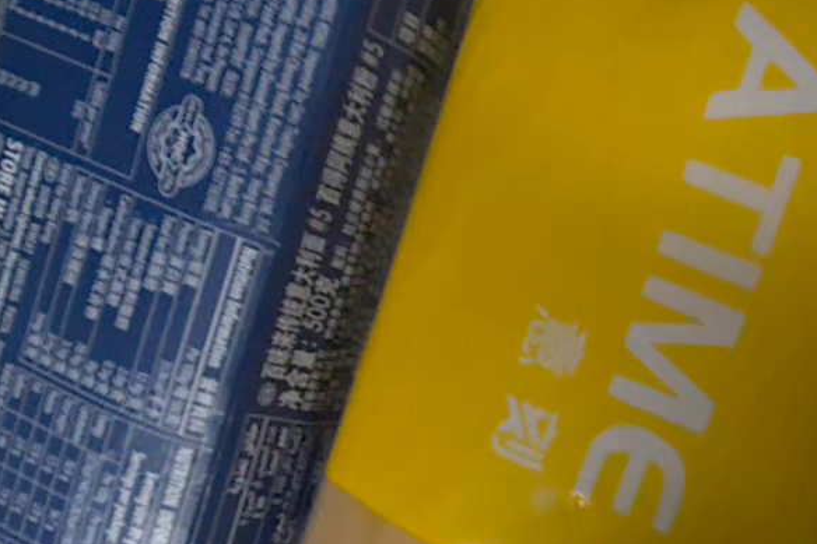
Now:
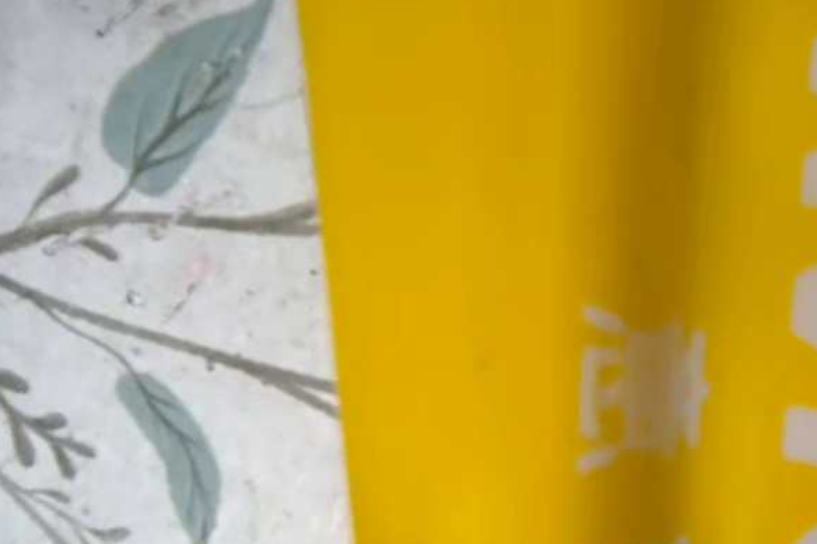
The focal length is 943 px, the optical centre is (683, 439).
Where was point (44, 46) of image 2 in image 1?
hidden
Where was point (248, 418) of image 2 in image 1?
out of view
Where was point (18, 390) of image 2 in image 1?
out of view
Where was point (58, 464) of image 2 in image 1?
out of view
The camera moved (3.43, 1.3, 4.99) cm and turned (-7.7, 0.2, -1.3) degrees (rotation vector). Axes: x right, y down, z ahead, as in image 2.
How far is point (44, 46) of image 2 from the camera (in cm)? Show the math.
Same point in image 1: hidden, so can't triangulate
Estimated depth: about 12.1 cm
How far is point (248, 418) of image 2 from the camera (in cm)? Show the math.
Same point in image 1: out of view, so can't triangulate
Estimated depth: about 12.2 cm
